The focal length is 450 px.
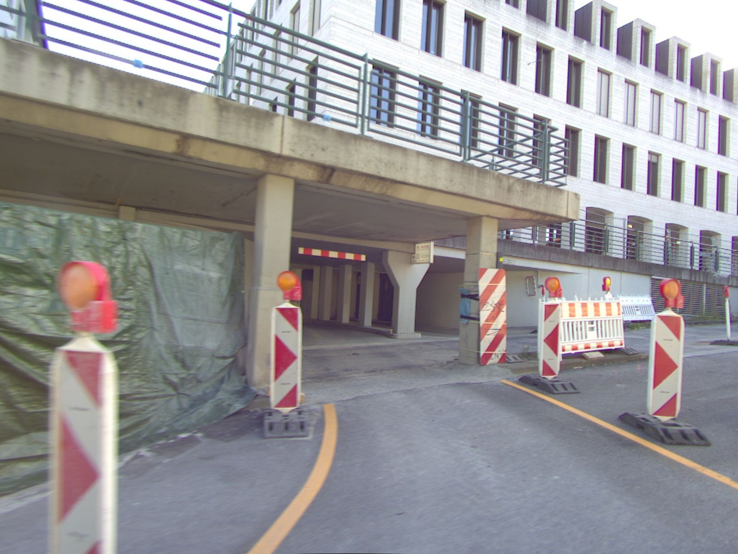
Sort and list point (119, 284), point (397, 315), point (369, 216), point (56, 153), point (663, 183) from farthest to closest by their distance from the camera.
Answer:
point (663, 183)
point (397, 315)
point (369, 216)
point (56, 153)
point (119, 284)

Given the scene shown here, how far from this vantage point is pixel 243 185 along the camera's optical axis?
7325 mm

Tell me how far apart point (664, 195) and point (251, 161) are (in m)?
31.2

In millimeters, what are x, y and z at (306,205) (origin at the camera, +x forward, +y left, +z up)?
(8642, 1202, 1310)

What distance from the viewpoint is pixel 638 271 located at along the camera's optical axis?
750 inches

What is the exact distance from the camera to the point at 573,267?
55.5ft

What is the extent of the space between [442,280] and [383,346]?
7.60 meters

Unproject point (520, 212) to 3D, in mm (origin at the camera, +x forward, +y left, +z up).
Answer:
(8198, -2690, 1108)

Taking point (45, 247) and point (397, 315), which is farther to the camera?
point (397, 315)

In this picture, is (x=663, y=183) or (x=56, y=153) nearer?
(x=56, y=153)

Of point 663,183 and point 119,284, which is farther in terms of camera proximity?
point 663,183

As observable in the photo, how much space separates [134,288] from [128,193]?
4.87 metres

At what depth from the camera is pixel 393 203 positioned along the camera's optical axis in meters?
7.49

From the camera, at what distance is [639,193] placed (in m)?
28.2

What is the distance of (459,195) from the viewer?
7.42 metres

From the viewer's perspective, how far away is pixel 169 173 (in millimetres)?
6769

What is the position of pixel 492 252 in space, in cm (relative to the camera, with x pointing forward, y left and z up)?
(1470, -394, 75)

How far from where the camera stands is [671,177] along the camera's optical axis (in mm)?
33661

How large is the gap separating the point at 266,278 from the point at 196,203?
399 centimetres

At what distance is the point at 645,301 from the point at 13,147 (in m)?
20.4

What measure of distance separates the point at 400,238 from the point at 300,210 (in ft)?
13.7

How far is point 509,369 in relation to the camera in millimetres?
7356

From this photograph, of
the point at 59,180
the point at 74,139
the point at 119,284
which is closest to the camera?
the point at 119,284
